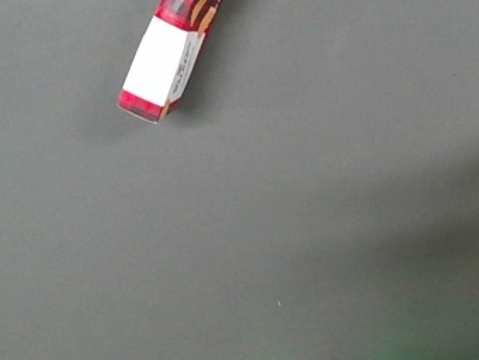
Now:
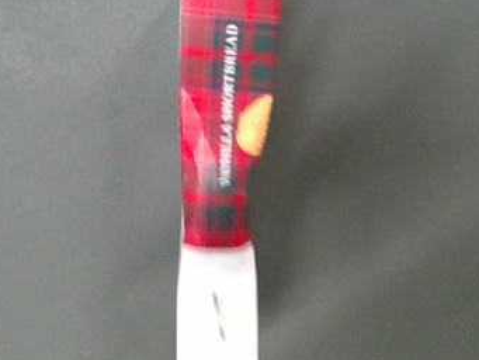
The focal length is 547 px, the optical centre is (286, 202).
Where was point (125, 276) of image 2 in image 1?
[121, 54]
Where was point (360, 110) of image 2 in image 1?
[288, 19]
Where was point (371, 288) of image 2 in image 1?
[256, 132]
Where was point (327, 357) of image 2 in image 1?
[215, 164]
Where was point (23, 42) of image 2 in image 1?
out of view
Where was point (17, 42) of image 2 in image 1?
out of view
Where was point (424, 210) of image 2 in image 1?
[305, 97]
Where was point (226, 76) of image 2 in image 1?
out of view
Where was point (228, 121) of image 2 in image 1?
out of view
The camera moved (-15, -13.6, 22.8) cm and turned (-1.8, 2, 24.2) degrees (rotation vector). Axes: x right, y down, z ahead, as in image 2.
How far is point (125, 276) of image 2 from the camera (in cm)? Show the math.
Match in image 1: (121, 54)
Lens distortion: small
Corrected for the turn = (121, 54) rotated by (1.8, -2, -24.2) degrees = (48, 120)
Disparity in y = 120 - 276 = -156 px
Pixels from centre = 120 - 202 = -82 px
Depth = (focal length * move down - pixels from centre * move ahead) / disparity = (547 * (-13.6) - (-82) * 22.8) / (-156) = (-7439.2 - (-1869.6)) / (-156) = -5569.6 / (-156) = 35.7 cm
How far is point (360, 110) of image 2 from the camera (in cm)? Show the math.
Match in image 1: (288, 19)
Lens distortion: small
Corrected for the turn = (288, 19) rotated by (1.8, -2, -24.2) degrees = (190, 19)
Disparity in x = 190 - 360 = -170 px
Pixels from centre = 190 - 286 = -96 px
Depth = (focal length * move right - pixels from centre * move ahead) / disparity = (547 * (-15) - (-96) * 22.8) / (-170) = (-8205 - (-2188.8)) / (-170) = -6016.2 / (-170) = 35.4 cm
